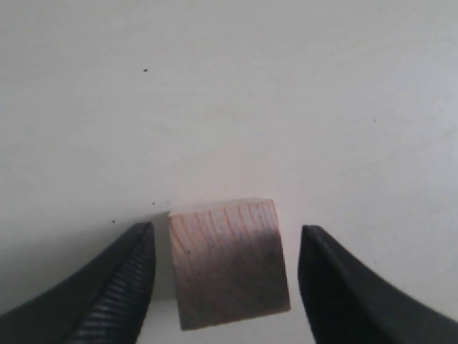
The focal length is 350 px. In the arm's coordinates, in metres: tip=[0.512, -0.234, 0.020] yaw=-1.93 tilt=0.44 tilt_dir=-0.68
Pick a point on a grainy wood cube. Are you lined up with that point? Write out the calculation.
Grainy wood cube: at (227, 251)
Spot straight below the gripper: (232, 250)
Gap right in the image ≈ -0.004 m
Gap up in the image ≈ 0.003 m
Image right, in the arm's axes = (cos(yaw), sin(yaw)) = (cos(-1.93), sin(-1.93)) = (-0.352, -0.936)
Image up, in the arm's axes = (-sin(yaw), cos(yaw)) = (0.936, -0.352)
Move = gap right · image right + gap up · image up = -0.004 · (-0.352, -0.936) + 0.003 · (0.936, -0.352) = (0.004, 0.003) m
Target = tip + move = (0.512, -0.234) + (0.004, 0.003) = (0.516, -0.231) m
Length of the move = √(0.004² + 0.003²) = 0.005 m
Lined up (within 0.02 m)? 0.005 < 0.02, so yes
